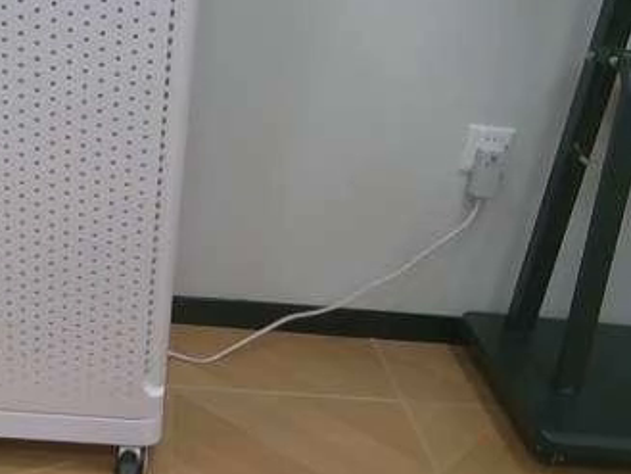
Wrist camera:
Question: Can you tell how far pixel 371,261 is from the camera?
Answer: Pixel 371,261 lies at roughly 150.0 centimetres from the camera.

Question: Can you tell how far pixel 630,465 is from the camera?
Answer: Pixel 630,465 lies at roughly 126.2 centimetres from the camera.

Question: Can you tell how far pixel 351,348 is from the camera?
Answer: Pixel 351,348 lies at roughly 149.7 centimetres from the camera.

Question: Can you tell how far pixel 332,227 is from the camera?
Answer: Pixel 332,227 lies at roughly 146.3 centimetres from the camera.

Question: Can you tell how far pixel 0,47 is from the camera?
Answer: Pixel 0,47 lies at roughly 78.5 centimetres from the camera.

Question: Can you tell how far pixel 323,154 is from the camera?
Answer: Pixel 323,154 lies at roughly 141.0 centimetres from the camera.

